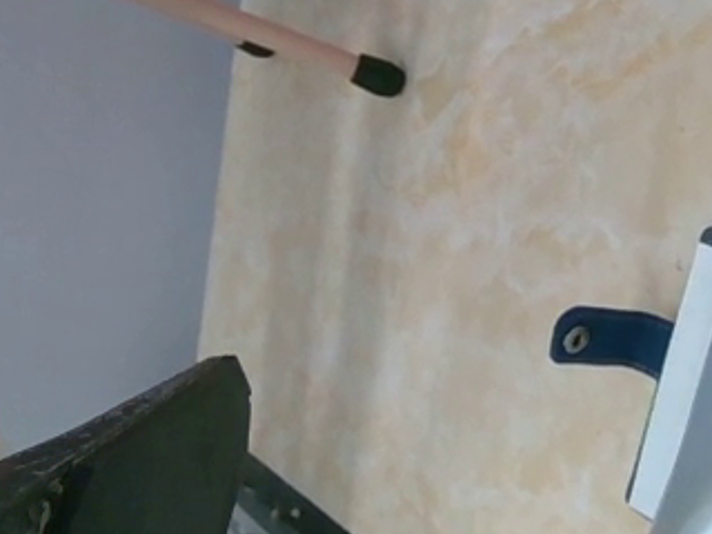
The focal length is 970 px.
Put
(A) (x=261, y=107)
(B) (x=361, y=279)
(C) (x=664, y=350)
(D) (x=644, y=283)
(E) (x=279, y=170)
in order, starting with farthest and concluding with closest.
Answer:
(A) (x=261, y=107) > (E) (x=279, y=170) > (B) (x=361, y=279) > (D) (x=644, y=283) > (C) (x=664, y=350)

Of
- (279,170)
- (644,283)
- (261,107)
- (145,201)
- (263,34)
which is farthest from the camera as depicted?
(145,201)

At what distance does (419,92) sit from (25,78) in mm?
384

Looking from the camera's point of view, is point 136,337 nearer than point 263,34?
No

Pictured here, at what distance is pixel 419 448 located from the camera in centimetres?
48.5

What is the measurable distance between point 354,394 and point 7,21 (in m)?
0.415

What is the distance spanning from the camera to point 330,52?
1.714ft

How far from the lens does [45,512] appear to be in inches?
3.79

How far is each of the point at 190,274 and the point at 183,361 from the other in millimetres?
75

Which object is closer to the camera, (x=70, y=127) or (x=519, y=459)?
(x=519, y=459)

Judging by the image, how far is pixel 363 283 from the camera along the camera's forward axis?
553 millimetres

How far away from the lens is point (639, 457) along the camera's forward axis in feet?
1.044

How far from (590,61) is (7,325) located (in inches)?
22.07

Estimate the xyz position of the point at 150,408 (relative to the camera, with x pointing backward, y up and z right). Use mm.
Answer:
(-121, -17, -23)

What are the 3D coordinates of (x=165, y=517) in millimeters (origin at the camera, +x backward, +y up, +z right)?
(-123, -30, -22)

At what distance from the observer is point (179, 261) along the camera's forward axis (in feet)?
2.779

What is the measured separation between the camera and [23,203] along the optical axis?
2.595ft

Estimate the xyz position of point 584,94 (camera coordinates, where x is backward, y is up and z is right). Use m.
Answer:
(-0.388, 0.071, 0.094)

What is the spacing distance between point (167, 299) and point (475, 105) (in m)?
0.451

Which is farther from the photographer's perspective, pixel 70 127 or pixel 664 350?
pixel 70 127

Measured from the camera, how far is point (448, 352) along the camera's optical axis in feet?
1.536

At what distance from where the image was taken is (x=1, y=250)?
2.590 ft

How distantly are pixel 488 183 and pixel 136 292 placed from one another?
0.458m
